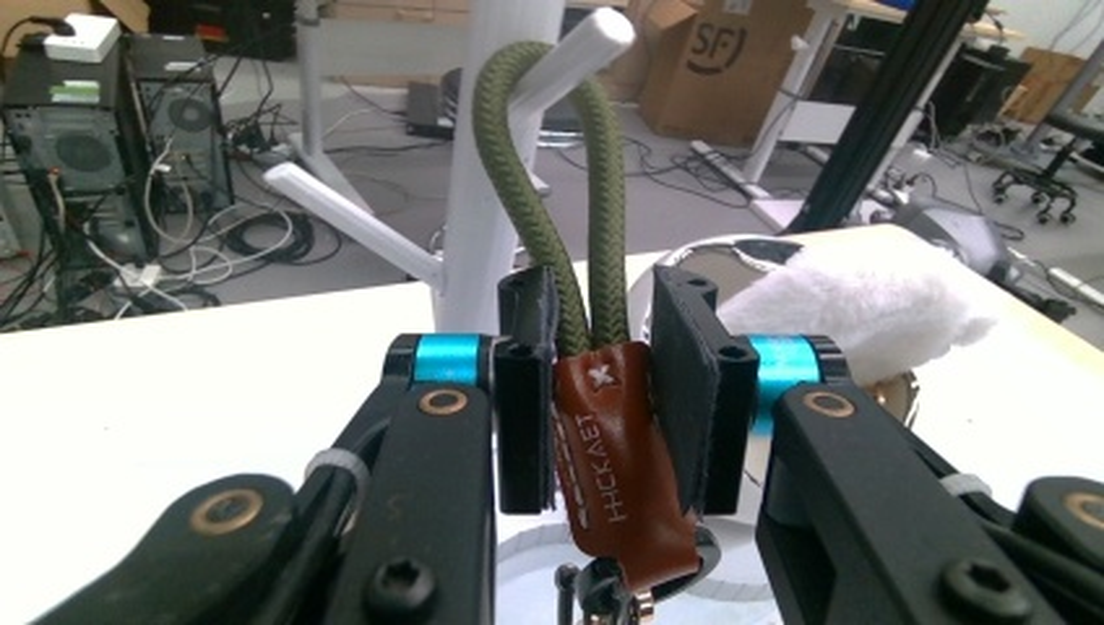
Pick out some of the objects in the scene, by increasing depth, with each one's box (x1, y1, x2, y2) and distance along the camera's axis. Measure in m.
1. white fluffy cloth: [719, 245, 995, 385]; 0.177 m
2. white desk: [0, 227, 1104, 622]; 0.251 m
3. black computer tower: [0, 44, 156, 263]; 1.078 m
4. white power adapter: [112, 263, 161, 294]; 1.216 m
5. white power adapter: [44, 13, 120, 62]; 1.222 m
6. black computer tower: [128, 34, 234, 211]; 1.268 m
7. white rack stand: [289, 0, 370, 211]; 1.643 m
8. white desk: [742, 0, 1023, 185]; 2.137 m
9. cardboard box: [641, 0, 812, 146]; 2.454 m
10. black office chair: [992, 109, 1104, 224]; 2.903 m
11. cardboard box: [1005, 47, 1099, 125]; 3.202 m
12. black computer tower: [927, 47, 1031, 138]; 3.206 m

